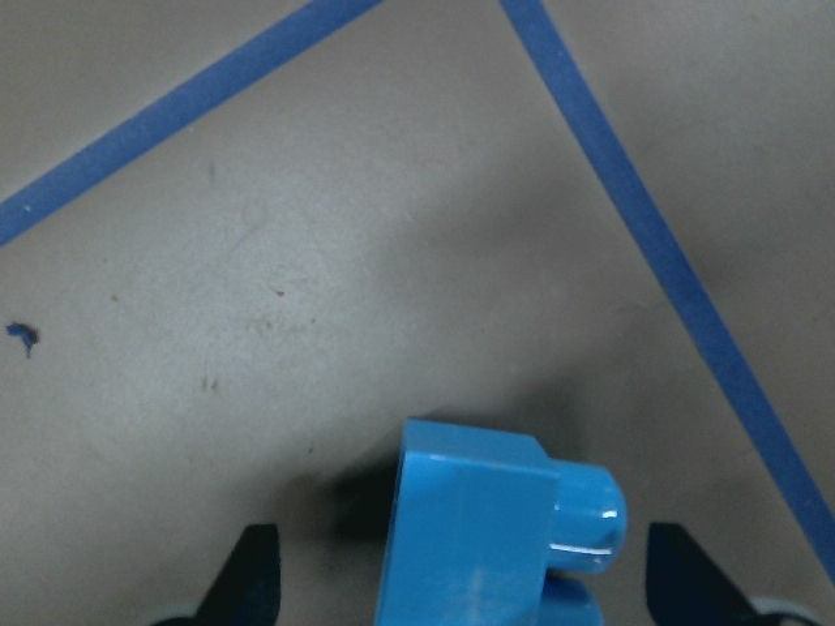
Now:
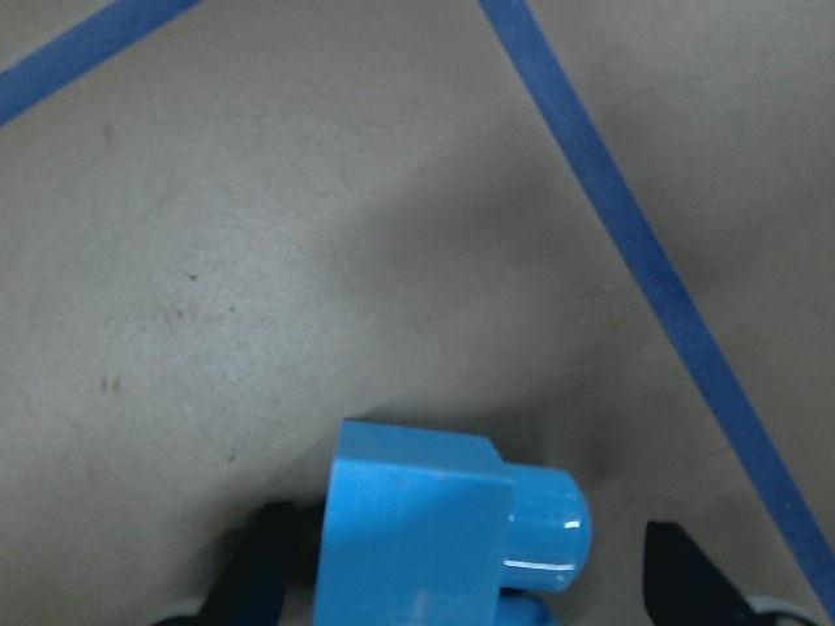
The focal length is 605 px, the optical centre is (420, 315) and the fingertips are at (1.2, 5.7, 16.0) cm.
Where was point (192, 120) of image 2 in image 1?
[281, 160]
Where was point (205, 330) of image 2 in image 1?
[290, 339]
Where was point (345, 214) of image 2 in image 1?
[410, 240]
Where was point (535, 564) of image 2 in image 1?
[577, 548]
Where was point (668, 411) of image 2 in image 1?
[697, 414]
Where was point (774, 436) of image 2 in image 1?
[795, 439]
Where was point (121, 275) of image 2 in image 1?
[221, 292]
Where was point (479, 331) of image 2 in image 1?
[526, 341]
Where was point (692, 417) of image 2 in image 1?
[719, 421]
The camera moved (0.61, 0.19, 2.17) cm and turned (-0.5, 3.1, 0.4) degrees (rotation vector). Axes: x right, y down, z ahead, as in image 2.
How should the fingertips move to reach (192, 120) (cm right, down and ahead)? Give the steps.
In image 1: (281, 160)
Lens distortion: small
Without the rotation = (281, 160) rotated by (0.5, -3.1, -0.4) degrees = (245, 153)
Parallax in x = 245 - 192 = 53 px
Pixels from centre = 245 - 420 = -175 px
Depth = (focal length * move right - pixels from centre * move ahead) / parallax = (605 * 0.61 - (-175) * 2.17) / 53 = (369.05 - (-379.75)) / 53 = 748.8 / 53 = 14.1 cm
Right of the camera = (x - centre x) * depth / focal length = (192 - 420) * 14.1 / 605 = -5.3 cm
Down from the camera = (y - centre y) * depth / focal length = (120 - 315) * 14.1 / 605 = -4.5 cm
From the fingertips = (right, down, depth) - fingertips = (-5.3, -4.5, 14.1) - (1.2, 5.7, 16.0) = (-6.5, -10.2, -1.9) cm
If I closed now, would that point be between the fingertips? no
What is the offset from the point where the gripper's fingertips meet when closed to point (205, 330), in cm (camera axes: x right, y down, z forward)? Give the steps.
In image 1: (290, 339)
Lens distortion: small
Without the rotation = (290, 339) rotated by (0.5, -3.1, -0.4) degrees = (256, 335)
Parallax in x = 256 - 205 = 51 px
Pixels from centre = 256 - 420 = -164 px
Depth = (focal length * move right - pixels from centre * move ahead) / parallax = (605 * 0.61 - (-164) * 2.17) / 51 = (369.05 - (-355.88)) / 51 = 724.93 / 51 = 14.2 cm
Right of the camera = (x - centre x) * depth / focal length = (205 - 420) * 14.2 / 605 = -5.0 cm
Down from the camera = (y - centre y) * depth / focal length = (330 - 315) * 14.2 / 605 = 0.4 cm
From the fingertips = (right, down, depth) - fingertips = (-5.0, 0.4, 14.2) - (1.2, 5.7, 16.0) = (-6.2, -5.3, -1.8) cm
If I closed now, would that point be between the fingertips? no
